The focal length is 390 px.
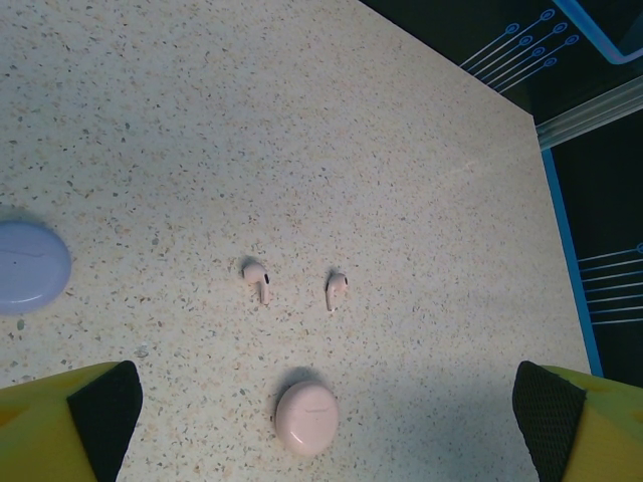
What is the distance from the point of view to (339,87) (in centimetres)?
41.6

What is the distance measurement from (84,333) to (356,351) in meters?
0.205

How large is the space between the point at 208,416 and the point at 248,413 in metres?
0.028

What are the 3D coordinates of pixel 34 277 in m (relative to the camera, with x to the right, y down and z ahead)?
(-0.148, 0.019, 0.200)

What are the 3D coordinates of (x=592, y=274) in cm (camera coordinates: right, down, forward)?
(47.0, 5.9, 67.2)

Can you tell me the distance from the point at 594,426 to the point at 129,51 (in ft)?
1.101

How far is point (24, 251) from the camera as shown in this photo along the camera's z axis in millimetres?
200

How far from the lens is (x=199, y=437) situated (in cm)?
24.4

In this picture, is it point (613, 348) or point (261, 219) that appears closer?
point (261, 219)

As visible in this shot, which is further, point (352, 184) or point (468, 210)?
point (468, 210)

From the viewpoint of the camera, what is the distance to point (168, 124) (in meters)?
0.288

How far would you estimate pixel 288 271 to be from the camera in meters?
0.317

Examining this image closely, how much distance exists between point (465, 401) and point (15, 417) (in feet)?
1.365

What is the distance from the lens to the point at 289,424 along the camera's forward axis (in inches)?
10.40

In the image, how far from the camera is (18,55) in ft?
0.791

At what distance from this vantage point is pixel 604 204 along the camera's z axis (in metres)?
0.675

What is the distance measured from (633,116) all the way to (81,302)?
2.747ft

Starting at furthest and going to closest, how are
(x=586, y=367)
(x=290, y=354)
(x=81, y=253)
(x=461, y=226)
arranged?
(x=586, y=367) > (x=461, y=226) > (x=290, y=354) > (x=81, y=253)

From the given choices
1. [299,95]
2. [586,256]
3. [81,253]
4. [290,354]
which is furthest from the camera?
[586,256]

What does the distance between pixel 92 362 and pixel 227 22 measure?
0.977ft

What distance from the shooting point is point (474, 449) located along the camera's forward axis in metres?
0.392

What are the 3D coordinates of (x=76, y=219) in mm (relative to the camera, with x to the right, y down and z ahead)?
(-149, -13, 236)
